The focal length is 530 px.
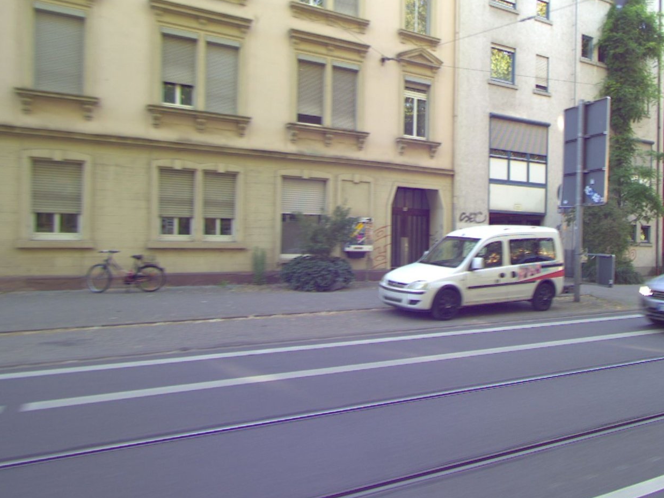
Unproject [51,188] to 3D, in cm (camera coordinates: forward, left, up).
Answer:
(1349, 662, 141)

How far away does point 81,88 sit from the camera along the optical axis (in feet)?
44.2

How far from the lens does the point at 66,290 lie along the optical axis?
12566 mm

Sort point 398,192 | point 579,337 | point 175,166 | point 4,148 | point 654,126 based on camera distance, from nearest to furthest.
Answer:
point 579,337 → point 4,148 → point 175,166 → point 398,192 → point 654,126

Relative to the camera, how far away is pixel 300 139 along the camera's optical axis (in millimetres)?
15759

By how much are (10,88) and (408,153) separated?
10683 mm

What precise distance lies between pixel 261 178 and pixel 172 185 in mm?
2342

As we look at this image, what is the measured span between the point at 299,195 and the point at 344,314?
258 inches

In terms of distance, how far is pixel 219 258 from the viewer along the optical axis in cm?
1491

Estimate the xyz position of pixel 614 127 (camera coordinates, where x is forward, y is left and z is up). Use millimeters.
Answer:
(20916, -11915, 4920)

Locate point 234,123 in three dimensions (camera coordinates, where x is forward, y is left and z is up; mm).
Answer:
(14917, 2643, 3322)

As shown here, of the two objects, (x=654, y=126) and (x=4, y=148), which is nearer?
(x=4, y=148)

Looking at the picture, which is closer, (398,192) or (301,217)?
(301,217)

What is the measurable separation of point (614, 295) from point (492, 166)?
733cm

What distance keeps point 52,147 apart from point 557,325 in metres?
11.9

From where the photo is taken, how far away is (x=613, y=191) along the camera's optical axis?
21267 mm

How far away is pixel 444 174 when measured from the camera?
17827 mm

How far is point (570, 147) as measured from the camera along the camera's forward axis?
13038 millimetres

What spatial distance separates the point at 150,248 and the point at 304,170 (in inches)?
182

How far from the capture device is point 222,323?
915 centimetres

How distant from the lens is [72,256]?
13.6 metres

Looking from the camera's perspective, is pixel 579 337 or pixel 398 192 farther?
pixel 398 192

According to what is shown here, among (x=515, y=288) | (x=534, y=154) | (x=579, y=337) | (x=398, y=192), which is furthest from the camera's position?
(x=534, y=154)
